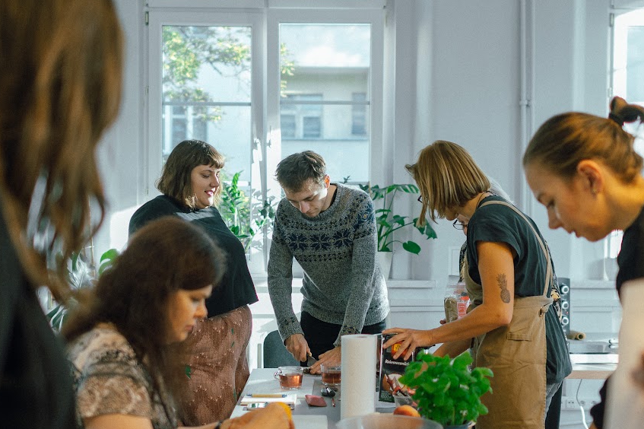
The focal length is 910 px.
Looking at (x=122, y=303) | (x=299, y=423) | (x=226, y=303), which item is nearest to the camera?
(x=122, y=303)

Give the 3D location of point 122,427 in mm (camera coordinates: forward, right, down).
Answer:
(1706, -377, 402)

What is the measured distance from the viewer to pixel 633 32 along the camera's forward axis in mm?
6147

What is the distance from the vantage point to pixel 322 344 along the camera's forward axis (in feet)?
14.2

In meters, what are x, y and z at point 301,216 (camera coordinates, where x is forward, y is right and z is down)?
(4.17, -0.09, 0.01)

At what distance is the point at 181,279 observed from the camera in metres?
2.00

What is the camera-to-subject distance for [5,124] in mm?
808

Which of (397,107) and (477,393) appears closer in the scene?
(477,393)

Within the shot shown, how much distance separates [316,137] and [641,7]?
2.32 meters

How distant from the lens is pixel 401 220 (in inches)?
229

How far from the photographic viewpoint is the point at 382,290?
4340 mm

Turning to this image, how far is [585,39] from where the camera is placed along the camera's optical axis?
6078 millimetres

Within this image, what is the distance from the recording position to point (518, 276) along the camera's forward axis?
3.01 metres

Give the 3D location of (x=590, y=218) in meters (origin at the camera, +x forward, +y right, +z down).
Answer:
(2.03, 0.60, 0.01)

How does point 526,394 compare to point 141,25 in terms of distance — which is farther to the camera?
point 141,25

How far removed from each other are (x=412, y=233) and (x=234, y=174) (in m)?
1.24

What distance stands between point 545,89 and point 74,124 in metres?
5.26

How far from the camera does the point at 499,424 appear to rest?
291cm

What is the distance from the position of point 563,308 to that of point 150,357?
3.15m

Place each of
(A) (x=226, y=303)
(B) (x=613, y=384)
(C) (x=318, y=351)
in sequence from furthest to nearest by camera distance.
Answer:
(C) (x=318, y=351)
(A) (x=226, y=303)
(B) (x=613, y=384)

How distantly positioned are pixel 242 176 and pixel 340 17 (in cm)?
127

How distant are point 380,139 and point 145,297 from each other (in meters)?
4.35

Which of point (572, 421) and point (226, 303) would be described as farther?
point (572, 421)
